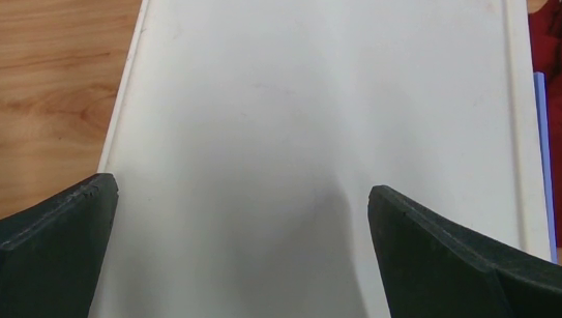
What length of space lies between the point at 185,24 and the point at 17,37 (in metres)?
0.314

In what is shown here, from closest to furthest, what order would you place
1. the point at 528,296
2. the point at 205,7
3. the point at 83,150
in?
the point at 528,296, the point at 205,7, the point at 83,150

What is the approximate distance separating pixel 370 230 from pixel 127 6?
36.8 centimetres

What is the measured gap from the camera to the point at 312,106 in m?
0.173

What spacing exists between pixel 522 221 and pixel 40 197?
1.138 feet

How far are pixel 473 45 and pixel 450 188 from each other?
0.067m

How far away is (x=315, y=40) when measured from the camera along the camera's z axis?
181 millimetres

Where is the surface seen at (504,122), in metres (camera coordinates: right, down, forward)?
(0.090, -0.015, 0.189)

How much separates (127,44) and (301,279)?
34.1 cm

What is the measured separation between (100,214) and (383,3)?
14.4cm

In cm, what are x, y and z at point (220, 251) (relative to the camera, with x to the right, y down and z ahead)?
(-2.0, 3.1, 15.0)

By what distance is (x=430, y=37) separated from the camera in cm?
19.4

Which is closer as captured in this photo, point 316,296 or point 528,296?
point 528,296

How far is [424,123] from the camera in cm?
18.1

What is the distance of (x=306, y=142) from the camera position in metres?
0.168

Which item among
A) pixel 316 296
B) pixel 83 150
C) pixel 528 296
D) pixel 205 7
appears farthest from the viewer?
pixel 83 150

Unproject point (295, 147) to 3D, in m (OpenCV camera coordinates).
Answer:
(0.005, -0.004, 0.166)

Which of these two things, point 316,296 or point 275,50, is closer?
point 316,296

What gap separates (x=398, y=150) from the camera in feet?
0.575

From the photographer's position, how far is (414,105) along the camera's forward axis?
0.599ft

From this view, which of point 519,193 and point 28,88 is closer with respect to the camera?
point 519,193

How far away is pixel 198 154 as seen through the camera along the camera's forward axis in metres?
0.157

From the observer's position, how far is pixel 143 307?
0.460 ft
